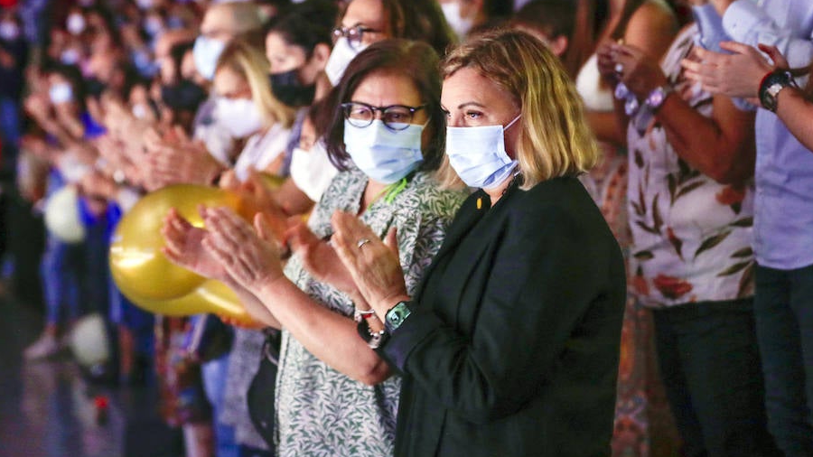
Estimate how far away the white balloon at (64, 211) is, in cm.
1528.9
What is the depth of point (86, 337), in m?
14.578
